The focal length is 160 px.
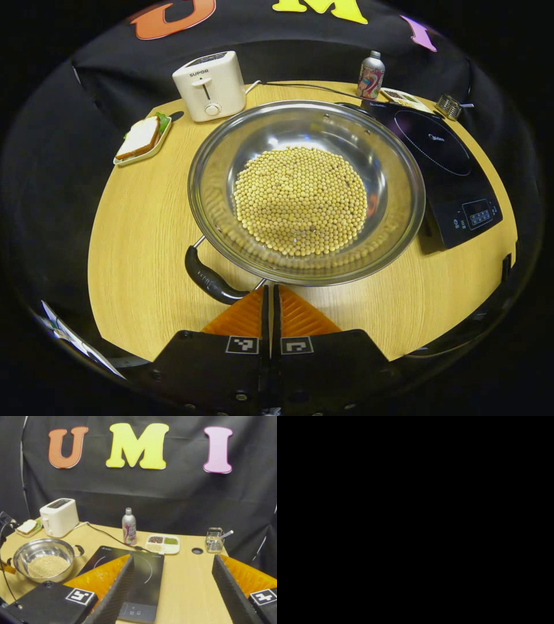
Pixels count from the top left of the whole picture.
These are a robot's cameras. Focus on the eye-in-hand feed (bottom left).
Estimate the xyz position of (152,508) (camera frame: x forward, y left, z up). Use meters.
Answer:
(0.926, -0.083, 0.073)

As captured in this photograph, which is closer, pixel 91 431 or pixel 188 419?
pixel 188 419

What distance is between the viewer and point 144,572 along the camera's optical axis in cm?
52.5

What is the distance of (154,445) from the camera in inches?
30.88

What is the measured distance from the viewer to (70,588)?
0.284 feet

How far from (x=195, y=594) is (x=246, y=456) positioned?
2.737ft

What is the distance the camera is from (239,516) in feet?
2.70

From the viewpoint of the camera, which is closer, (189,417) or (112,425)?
(189,417)

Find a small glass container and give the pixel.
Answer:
(214, 541)

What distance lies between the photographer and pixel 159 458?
808 millimetres

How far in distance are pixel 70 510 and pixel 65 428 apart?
2.122 ft

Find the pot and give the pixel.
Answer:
(44, 559)

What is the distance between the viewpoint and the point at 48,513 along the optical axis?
0.70 m

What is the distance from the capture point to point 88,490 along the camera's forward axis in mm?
960

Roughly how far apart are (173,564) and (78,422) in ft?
3.56

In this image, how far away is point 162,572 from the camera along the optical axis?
0.57 m

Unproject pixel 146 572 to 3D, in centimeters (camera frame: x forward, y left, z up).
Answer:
(52.7, -1.9, -20.8)

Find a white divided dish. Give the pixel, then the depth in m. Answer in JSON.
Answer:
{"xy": [163, 543], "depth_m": 0.756}

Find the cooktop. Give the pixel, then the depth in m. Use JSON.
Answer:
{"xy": [146, 577], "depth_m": 0.501}

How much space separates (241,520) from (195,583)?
0.60 meters

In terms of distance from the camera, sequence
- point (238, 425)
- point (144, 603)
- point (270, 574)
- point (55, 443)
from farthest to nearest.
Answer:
point (55, 443)
point (270, 574)
point (238, 425)
point (144, 603)

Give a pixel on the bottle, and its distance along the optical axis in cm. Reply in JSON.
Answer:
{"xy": [127, 527], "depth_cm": 72.2}
